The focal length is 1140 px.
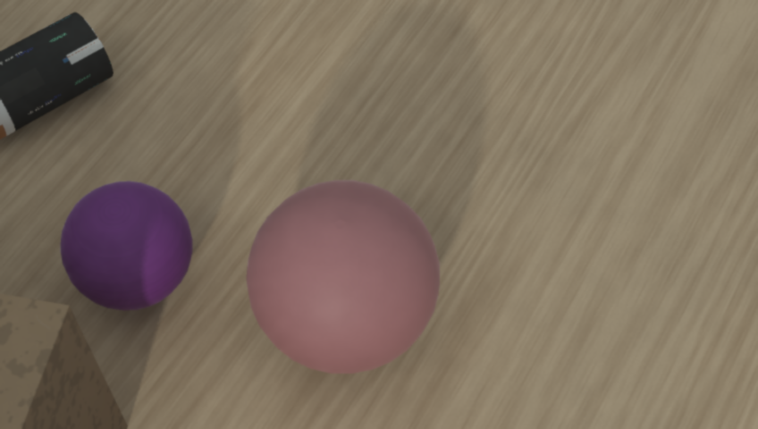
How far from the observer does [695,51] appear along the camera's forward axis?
420 mm

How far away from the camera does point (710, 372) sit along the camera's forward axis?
349mm

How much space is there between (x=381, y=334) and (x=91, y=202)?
0.10 metres

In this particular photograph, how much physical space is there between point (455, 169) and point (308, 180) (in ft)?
0.17

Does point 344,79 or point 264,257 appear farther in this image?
point 344,79

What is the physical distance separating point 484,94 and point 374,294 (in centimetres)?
12.6

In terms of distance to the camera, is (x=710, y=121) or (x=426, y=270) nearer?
(x=426, y=270)

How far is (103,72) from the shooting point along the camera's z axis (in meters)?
0.40

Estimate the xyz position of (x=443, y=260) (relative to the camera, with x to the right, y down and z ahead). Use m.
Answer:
(0.021, 0.015, 0.371)

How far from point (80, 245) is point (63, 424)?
0.215 feet

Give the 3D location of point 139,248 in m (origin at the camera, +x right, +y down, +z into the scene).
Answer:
(-0.070, 0.010, 0.333)

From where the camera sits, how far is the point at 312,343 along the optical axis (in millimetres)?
315

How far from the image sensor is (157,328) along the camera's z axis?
358 millimetres

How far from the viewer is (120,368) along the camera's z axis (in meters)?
0.35

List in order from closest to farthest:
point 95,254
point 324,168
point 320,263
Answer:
point 320,263
point 95,254
point 324,168

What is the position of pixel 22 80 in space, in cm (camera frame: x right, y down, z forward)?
(-12.0, -4.5, 38.4)

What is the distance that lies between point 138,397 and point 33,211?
0.08 metres

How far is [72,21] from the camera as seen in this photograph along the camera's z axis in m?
0.40

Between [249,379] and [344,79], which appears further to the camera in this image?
[344,79]

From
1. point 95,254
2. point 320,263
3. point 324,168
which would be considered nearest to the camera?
point 320,263

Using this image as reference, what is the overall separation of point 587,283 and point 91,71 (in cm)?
18.4

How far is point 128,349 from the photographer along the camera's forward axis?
1.163 feet

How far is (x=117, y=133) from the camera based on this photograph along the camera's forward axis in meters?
0.40
